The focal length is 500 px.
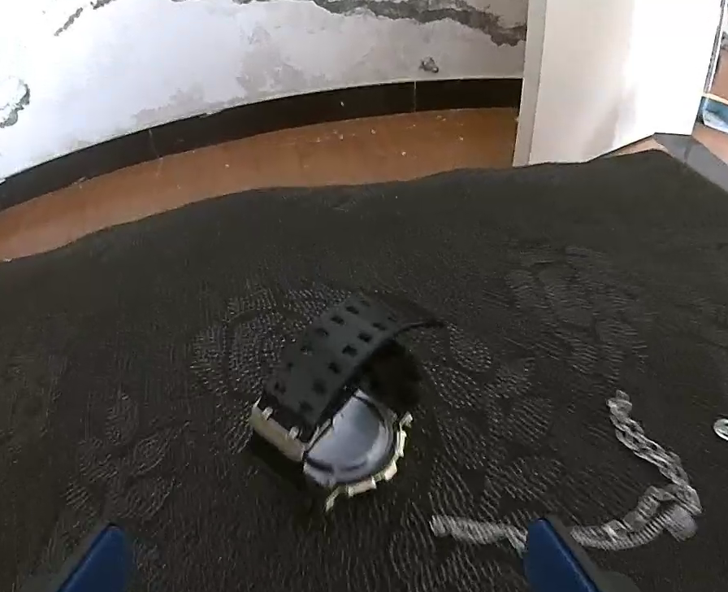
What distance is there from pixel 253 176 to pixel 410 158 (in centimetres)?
40.9

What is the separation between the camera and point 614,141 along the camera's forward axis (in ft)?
4.365

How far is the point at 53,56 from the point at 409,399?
4.745 feet

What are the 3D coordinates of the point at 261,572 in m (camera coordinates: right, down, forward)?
(-0.036, 0.098, 0.156)

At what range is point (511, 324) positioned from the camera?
24.1 cm

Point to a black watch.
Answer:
(332, 415)

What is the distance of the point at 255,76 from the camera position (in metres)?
1.321

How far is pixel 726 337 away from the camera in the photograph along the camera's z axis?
235 mm

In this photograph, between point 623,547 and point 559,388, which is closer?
point 623,547

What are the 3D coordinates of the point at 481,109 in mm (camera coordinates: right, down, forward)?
(391, -627, 1546)

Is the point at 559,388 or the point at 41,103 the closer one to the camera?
the point at 559,388

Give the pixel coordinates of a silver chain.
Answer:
(678, 497)

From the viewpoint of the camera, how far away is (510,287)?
26.1cm

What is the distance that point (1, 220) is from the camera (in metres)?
1.252

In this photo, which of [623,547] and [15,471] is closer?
[623,547]

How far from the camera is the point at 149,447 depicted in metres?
0.194

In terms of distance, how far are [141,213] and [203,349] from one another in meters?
1.079

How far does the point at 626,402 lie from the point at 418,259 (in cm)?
13.5

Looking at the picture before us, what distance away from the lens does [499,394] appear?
0.692 ft

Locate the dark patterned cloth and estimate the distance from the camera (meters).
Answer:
(175, 586), 0.150 meters
